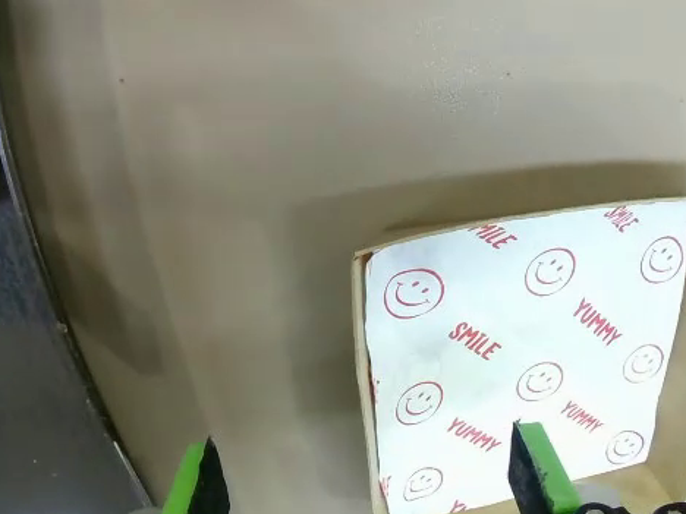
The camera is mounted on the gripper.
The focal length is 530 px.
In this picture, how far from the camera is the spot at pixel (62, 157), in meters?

0.137

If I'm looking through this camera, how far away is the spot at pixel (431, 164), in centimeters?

14.9

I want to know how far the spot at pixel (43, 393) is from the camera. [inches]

6.3

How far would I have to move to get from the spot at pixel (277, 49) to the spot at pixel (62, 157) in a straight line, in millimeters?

69

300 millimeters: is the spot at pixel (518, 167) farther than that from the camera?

nope

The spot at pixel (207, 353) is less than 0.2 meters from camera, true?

yep

